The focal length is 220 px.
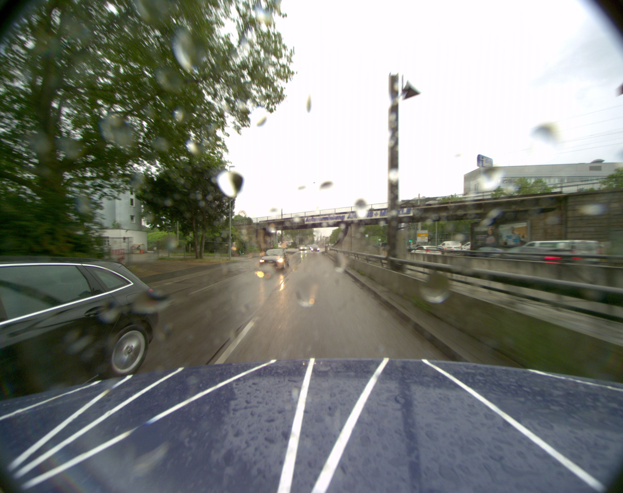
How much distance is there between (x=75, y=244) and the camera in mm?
9696

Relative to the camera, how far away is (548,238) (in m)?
21.6

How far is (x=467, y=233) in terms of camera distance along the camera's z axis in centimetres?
7031

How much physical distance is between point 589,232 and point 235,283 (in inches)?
1196

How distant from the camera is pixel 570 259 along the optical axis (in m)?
8.85

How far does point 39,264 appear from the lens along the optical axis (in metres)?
8.63

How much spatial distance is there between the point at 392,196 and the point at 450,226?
6965 cm

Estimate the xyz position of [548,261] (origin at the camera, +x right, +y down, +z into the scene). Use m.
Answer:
(11.71, 0.61, 10.86)

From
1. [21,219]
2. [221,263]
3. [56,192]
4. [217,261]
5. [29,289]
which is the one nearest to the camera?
[29,289]

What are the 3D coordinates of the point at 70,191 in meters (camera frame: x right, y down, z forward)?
(-12.00, -2.85, 10.83)

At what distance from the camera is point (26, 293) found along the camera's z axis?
193 cm

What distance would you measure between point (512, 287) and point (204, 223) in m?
23.7

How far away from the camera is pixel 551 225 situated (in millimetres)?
21437

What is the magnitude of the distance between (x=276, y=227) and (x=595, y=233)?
1786 inches

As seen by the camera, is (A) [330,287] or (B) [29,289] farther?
(A) [330,287]

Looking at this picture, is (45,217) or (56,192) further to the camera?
(56,192)

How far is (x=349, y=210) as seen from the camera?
33.9 metres

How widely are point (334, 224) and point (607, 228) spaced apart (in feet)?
101

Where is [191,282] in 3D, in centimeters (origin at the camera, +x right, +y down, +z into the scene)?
(-579, 162, 1049)

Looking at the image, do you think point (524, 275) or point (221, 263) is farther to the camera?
point (221, 263)

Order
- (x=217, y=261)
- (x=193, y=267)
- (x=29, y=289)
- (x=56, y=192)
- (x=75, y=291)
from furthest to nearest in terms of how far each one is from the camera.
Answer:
(x=217, y=261)
(x=193, y=267)
(x=56, y=192)
(x=75, y=291)
(x=29, y=289)

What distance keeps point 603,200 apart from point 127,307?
32919mm

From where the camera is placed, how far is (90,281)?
2527 millimetres
